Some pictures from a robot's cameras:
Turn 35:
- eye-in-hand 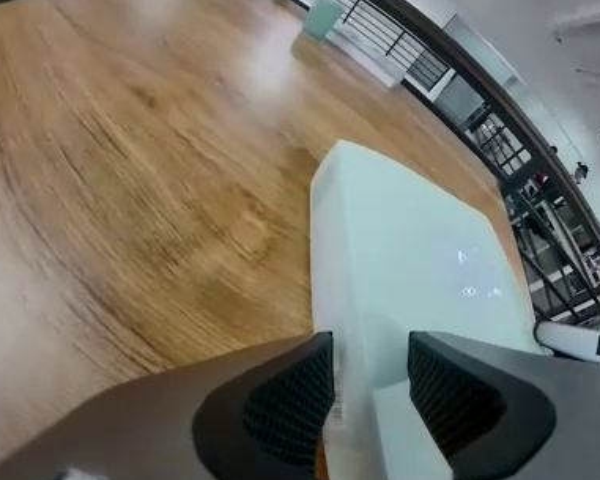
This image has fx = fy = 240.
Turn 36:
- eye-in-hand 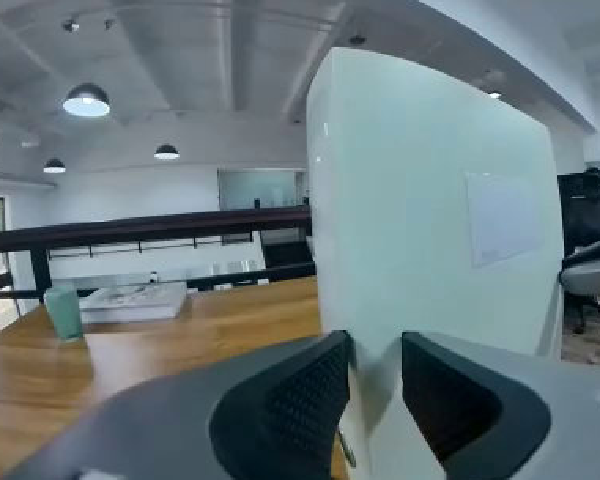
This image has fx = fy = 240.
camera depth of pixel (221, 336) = 0.481 m
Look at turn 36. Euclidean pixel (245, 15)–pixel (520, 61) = 3.468 m
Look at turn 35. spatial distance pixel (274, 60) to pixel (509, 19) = 7.137 m
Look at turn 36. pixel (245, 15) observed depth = 2.603 m
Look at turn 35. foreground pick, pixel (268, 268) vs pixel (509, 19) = Pixel (268, 268)
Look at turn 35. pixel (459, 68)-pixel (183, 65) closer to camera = Pixel (183, 65)
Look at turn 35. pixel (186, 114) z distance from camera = 0.201 m
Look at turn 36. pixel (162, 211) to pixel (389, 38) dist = 6.506 m
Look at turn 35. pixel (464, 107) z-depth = 5.234 m
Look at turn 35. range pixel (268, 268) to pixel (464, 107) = 8.023 m
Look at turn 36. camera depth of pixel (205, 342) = 0.459 m
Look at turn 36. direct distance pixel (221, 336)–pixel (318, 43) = 4.205 m
